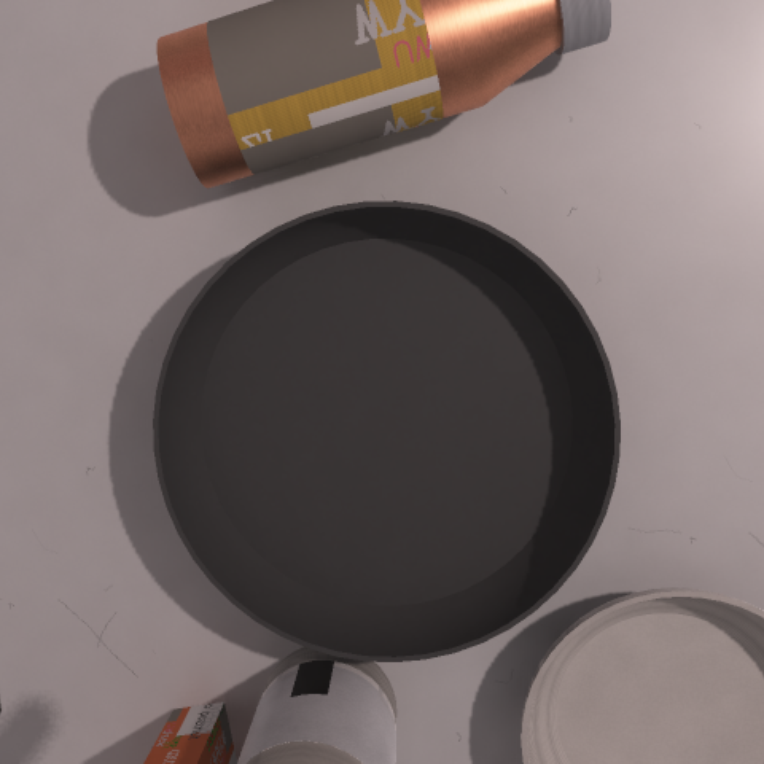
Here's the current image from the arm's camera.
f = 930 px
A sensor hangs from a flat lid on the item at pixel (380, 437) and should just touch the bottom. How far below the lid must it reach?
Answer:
2.3 cm
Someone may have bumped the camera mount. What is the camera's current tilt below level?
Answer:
84 deg
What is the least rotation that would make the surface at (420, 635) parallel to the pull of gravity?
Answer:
16 deg
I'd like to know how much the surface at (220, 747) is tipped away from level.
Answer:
90 deg
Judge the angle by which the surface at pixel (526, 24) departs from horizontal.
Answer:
34 deg
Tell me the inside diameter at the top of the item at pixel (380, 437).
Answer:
13.5 cm
